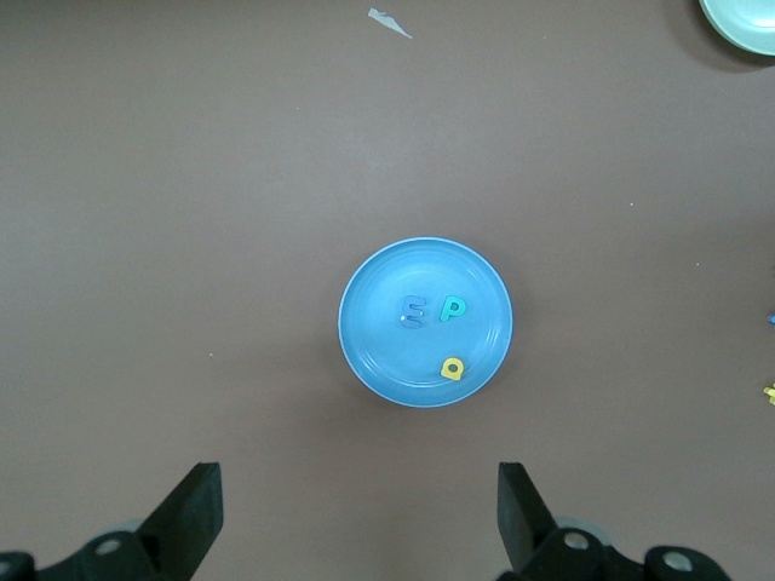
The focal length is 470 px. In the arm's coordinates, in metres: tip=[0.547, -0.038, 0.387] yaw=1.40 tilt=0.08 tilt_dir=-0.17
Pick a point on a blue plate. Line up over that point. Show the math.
Blue plate: pixel (426, 323)
Going straight down, the gripper lands at: (382, 295)
Gap right in the picture ≈ 0.050 m
Gap up in the picture ≈ -0.034 m
Picture right, in the arm's axes = (cos(yaw), sin(yaw)) = (cos(1.40), sin(1.40)) = (0.170, 0.985)
Picture up, in the arm's axes = (-sin(yaw), cos(yaw)) = (-0.985, 0.170)
Move = gap right × picture right + gap up × picture up = 0.050 × (0.170, 0.985) + (-0.034) × (-0.985, 0.170) = (0.042, 0.043) m
Goal = tip + move = (0.547, -0.038) + (0.042, 0.043) = (0.589, 0.005) m
Length of the move = √(0.042² + 0.043²) = 0.060 m
Lined up already (within 0.02 m)? 0.060 ≥ 0.02, so no
